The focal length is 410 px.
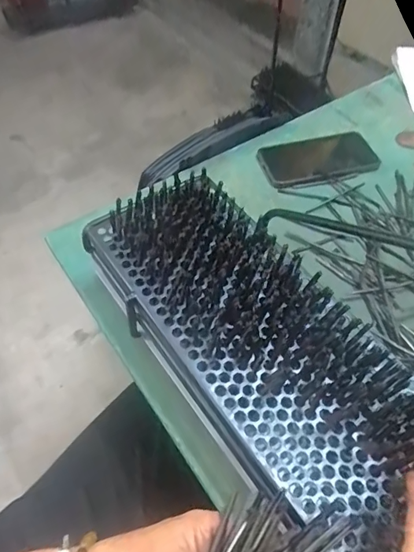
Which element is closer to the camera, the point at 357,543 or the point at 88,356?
the point at 357,543

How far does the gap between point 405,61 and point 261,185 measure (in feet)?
1.407

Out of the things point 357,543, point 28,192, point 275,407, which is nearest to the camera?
point 357,543

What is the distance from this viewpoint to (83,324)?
109.9 cm

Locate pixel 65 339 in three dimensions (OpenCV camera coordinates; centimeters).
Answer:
(-37.2, 16.8, 109.2)

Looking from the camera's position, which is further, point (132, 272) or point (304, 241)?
point (304, 241)

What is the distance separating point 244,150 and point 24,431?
805 mm

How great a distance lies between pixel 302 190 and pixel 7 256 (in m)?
0.992

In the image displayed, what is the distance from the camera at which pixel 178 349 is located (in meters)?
0.331

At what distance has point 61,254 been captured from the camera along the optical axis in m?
0.480

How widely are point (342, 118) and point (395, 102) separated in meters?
0.116

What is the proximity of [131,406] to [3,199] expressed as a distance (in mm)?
1055

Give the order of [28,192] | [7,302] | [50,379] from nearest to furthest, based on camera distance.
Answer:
[50,379]
[7,302]
[28,192]

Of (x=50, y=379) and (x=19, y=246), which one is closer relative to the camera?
(x=50, y=379)

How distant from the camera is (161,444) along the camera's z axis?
494mm

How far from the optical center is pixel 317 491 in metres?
0.275

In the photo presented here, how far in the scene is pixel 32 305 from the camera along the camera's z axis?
3.770ft

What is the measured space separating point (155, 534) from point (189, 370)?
11.4 cm

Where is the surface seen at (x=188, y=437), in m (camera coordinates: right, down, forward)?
(-0.017, 0.144, 0.369)

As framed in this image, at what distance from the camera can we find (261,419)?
0.301 m

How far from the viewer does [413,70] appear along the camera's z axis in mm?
745

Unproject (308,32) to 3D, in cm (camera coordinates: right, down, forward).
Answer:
(36.7, -88.0, 150.1)

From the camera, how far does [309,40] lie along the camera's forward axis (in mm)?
1510
